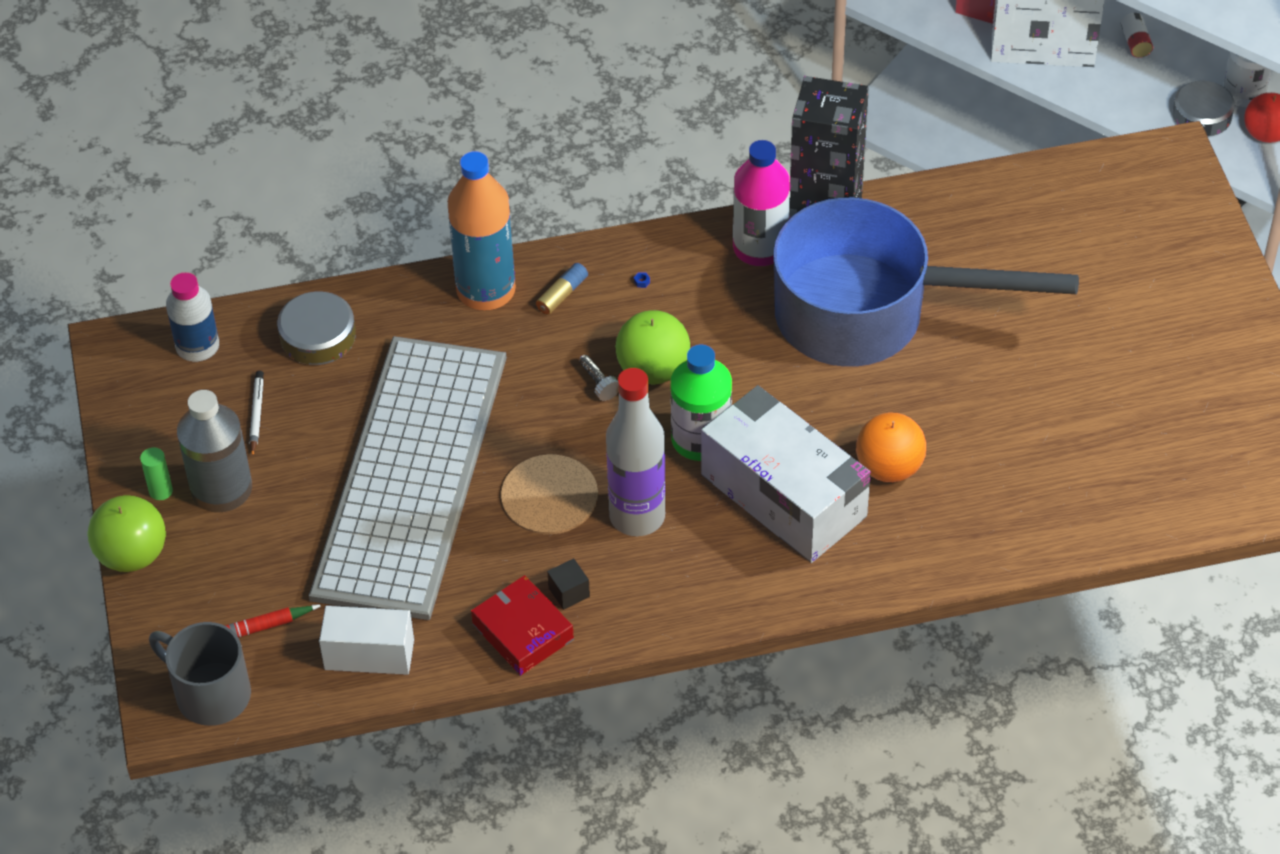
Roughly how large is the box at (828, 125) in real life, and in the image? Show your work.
True size ~ 14.0 cm
Endpoints: (824, 200), (831, 80)
Size in pixels = sqrt((831 - 824)**2 + (200 - 80)**2) = 120 px
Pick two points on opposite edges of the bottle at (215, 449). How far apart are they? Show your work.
True size ~ 6.6 cm
Endpoints: (182, 457), (243, 444)
Size in pixels = sqrt((243 - 182)**2 + (457 - 444)**2) = 62 px
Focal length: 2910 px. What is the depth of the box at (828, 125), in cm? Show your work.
Depth = focal length * true size / size in pixels = 2910 * 14.0 / 120 = 339.5 cm
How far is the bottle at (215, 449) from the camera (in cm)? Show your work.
Depth = focal length * true size / size in pixels = 2910 * 6.6 / 62 = 309.8 cm
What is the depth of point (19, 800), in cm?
384.5
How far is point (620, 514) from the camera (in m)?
3.09
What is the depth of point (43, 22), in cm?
473.3
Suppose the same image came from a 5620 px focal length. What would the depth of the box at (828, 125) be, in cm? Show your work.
Depth = focal length * true size / size in pixels = 5620 * 14.0 / 120 = 655.7 cm
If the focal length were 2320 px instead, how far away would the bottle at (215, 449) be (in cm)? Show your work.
Depth = focal length * true size / size in pixels = 2320 * 6.6 / 62 = 247.0 cm
